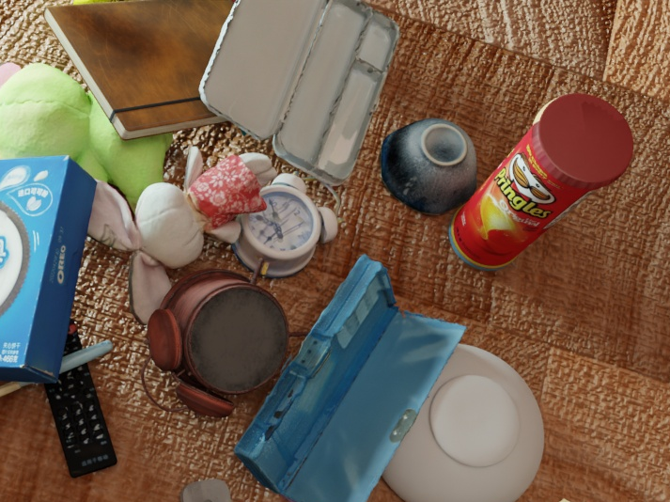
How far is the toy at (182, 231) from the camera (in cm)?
82.2
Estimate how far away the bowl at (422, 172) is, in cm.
91.5
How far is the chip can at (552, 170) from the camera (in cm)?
82.4
